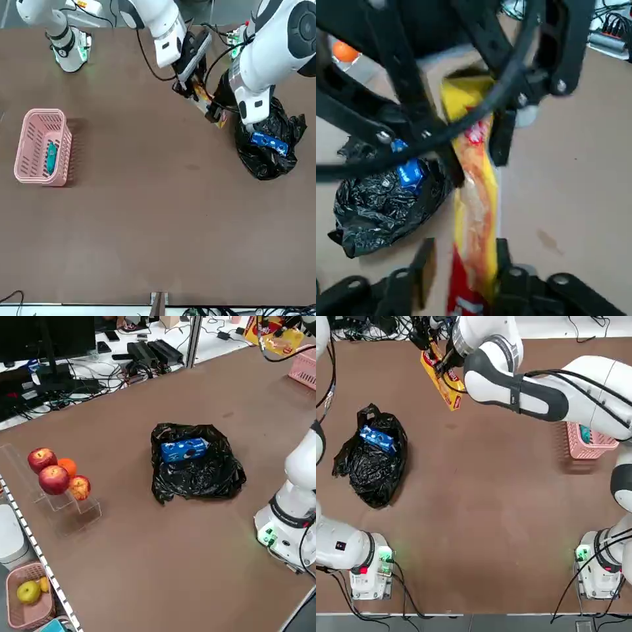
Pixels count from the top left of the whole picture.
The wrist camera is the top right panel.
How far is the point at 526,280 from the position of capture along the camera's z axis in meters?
0.101

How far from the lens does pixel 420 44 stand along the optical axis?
0.096 m

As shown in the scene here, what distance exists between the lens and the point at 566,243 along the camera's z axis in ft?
1.656

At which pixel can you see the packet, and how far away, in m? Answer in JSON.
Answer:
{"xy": [473, 198], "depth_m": 0.112}

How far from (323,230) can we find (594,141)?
28.80 inches

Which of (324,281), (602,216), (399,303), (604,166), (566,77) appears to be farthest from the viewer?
(324,281)

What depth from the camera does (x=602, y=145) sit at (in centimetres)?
56.8

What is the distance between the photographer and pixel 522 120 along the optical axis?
0.403 feet

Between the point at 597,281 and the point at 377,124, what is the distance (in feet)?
1.666

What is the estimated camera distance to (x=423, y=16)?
0.090m

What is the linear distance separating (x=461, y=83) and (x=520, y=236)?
1.572ft

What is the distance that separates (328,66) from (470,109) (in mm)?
58

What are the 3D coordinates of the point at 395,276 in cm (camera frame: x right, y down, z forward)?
(-3.3, 5.0, 10.7)

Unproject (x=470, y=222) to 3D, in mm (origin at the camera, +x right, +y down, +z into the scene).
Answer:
(-2, 28, 111)

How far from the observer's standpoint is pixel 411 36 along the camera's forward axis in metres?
0.093

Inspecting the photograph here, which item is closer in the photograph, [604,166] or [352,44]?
[352,44]

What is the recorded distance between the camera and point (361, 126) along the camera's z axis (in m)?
0.106

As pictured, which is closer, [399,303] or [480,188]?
[399,303]
